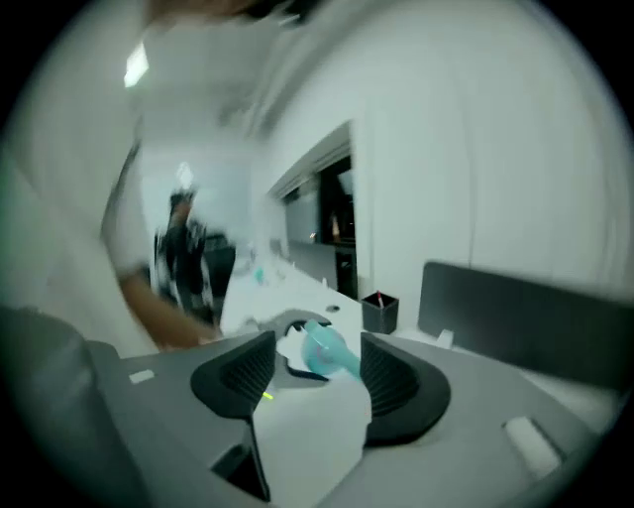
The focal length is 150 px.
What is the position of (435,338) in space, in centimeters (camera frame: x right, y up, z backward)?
(33.5, -23.8, -32.6)

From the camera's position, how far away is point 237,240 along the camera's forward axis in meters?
2.300

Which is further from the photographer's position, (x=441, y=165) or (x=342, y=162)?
(x=342, y=162)

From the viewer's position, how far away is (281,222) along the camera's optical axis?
2628 mm

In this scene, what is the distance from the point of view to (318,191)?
1.416 meters

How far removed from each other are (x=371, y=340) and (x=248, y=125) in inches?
108.51

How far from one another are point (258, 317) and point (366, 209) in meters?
0.738

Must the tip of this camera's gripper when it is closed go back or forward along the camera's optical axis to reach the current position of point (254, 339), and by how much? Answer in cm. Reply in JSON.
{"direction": "back", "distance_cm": 2.9}

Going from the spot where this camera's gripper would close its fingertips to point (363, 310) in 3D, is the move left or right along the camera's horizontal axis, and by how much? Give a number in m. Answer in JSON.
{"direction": "right", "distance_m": 0.152}

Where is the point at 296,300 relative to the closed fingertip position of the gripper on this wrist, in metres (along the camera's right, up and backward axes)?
(-0.098, -0.178, -0.635)

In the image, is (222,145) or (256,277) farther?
(222,145)

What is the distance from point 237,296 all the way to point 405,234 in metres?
1.005

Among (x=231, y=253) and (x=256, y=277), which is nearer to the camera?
(x=256, y=277)

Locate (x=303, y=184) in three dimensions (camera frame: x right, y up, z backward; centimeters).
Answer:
(-15.2, 78.9, -157.7)

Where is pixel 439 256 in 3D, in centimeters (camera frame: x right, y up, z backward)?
(46.8, -0.7, -48.2)

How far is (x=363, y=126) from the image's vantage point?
0.622 metres

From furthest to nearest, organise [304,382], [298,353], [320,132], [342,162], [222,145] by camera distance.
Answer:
[222,145] > [342,162] > [320,132] > [298,353] > [304,382]

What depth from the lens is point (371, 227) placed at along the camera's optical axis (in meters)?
0.742

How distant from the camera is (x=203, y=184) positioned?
188.2 centimetres

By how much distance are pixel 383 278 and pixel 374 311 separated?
383mm

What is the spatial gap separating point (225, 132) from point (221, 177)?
799 millimetres

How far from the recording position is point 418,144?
44.5cm

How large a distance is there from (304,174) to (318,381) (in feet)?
5.503

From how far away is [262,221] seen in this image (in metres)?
2.457

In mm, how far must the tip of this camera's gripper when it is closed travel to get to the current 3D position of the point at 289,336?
446

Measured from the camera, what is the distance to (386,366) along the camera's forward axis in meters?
0.061

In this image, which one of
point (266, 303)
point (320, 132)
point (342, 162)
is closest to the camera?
point (266, 303)
